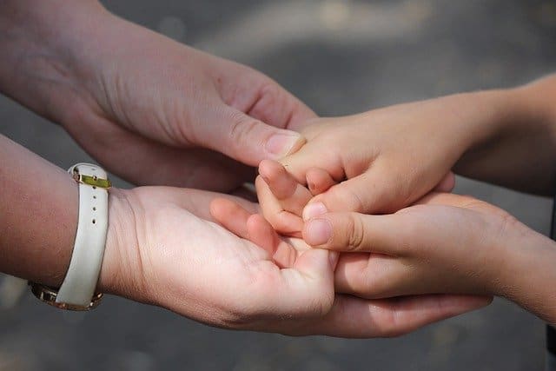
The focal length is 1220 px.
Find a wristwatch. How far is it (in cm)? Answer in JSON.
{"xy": [82, 243], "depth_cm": 56.5}
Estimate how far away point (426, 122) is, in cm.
65.6
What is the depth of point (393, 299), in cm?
62.5
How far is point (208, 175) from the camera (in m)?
0.73
